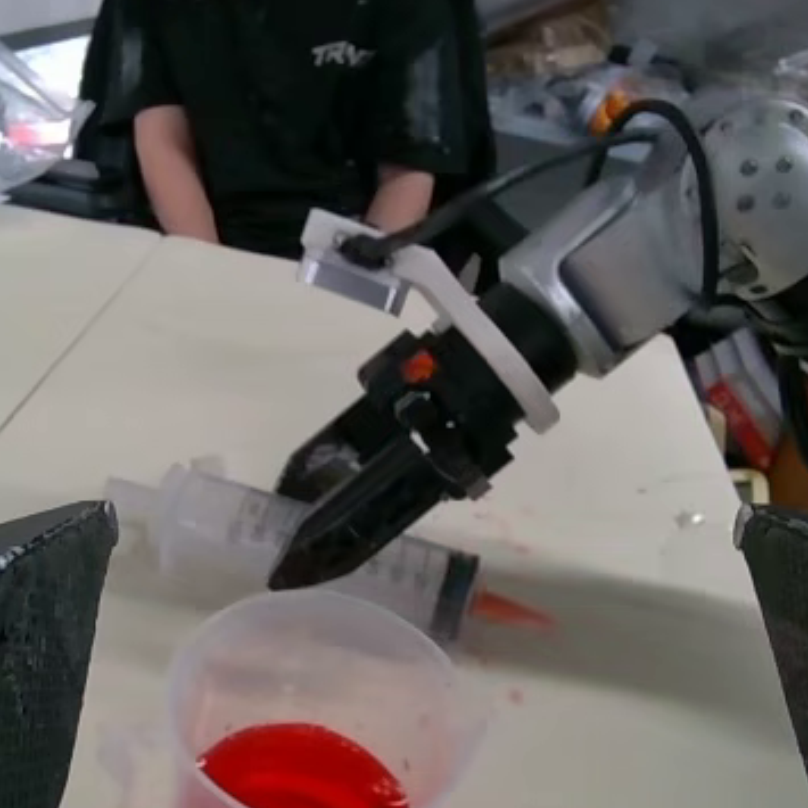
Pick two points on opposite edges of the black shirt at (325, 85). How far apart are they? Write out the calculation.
Physical size ≈ 38.4 cm
Edge pixels: (131, 88), (456, 84)
Apparent size = √((456 − 131)² + (88 − 84)²) = 325 px
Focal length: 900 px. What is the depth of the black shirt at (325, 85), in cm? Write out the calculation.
Distance = focal length × physical size ÷ apparent size = 900 × 38.4 ÷ 325 = 106.3 cm
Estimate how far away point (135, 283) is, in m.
0.616
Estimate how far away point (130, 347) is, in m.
0.539
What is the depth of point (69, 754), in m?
0.087
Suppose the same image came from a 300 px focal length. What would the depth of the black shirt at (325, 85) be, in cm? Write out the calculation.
Distance = focal length × physical size ÷ apparent size = 300 × 38.4 ÷ 325 = 35.4 cm
